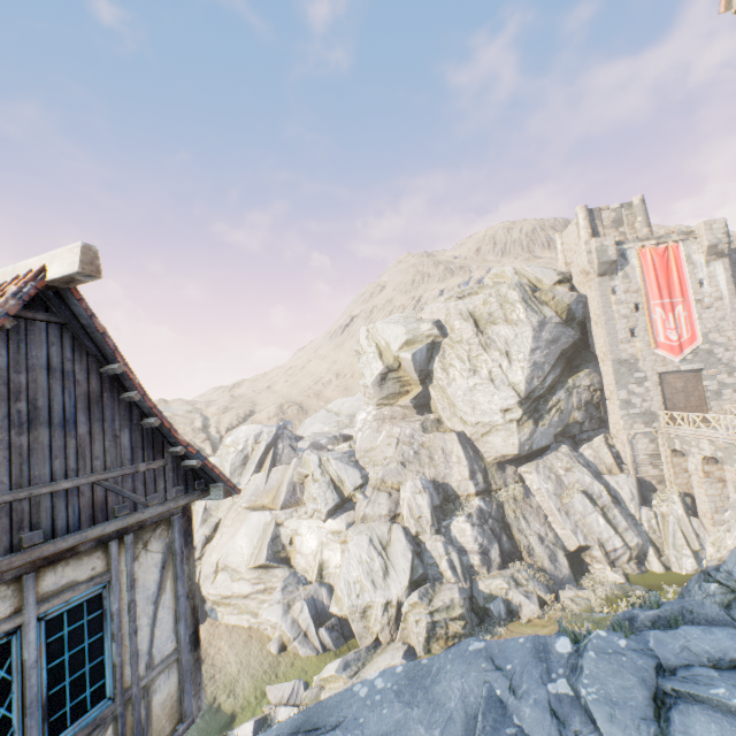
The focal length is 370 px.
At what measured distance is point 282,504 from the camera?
28.2 meters

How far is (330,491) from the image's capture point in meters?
27.5

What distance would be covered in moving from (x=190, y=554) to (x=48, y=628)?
186 centimetres

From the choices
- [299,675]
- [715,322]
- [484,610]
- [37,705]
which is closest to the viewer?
[37,705]

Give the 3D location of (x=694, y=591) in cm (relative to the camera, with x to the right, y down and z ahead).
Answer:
(746, 512, 842)

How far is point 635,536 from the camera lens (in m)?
23.9

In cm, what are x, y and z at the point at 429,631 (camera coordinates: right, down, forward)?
(311, 1336, 1862)

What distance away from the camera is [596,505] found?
82.3 feet

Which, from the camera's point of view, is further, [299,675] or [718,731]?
[299,675]

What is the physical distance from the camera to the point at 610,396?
28609 mm

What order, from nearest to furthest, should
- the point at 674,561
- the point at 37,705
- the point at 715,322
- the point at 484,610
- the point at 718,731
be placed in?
the point at 37,705
the point at 718,731
the point at 484,610
the point at 674,561
the point at 715,322

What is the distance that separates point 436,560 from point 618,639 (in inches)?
761

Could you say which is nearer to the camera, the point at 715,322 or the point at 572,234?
the point at 715,322

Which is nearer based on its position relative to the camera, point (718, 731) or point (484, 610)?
point (718, 731)

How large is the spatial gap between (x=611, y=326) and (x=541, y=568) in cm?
1824

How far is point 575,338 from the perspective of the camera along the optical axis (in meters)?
29.6

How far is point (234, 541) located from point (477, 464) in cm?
1881

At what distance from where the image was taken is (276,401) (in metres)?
57.9

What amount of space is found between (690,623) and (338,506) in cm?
2329

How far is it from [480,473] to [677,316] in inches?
736

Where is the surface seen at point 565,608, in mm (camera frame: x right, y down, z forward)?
(10643, 13002, 19859)

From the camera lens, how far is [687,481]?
85.3 ft

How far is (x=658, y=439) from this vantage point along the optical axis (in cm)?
2694
